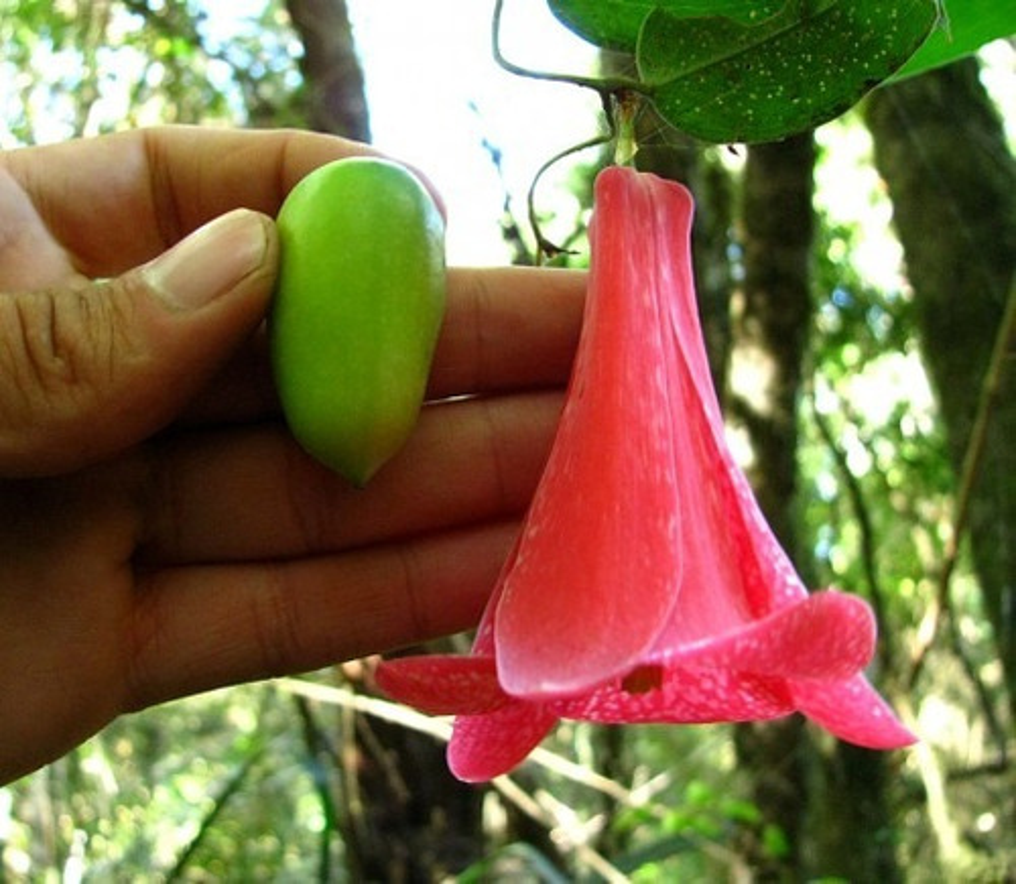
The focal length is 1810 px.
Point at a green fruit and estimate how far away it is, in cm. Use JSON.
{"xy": [358, 311], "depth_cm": 28.1}
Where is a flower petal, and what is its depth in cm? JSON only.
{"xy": [604, 466], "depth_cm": 25.5}
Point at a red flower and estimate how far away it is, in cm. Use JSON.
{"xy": [647, 545], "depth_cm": 24.7}
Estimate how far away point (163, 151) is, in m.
0.39
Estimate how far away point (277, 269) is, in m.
0.29
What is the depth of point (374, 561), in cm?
37.3
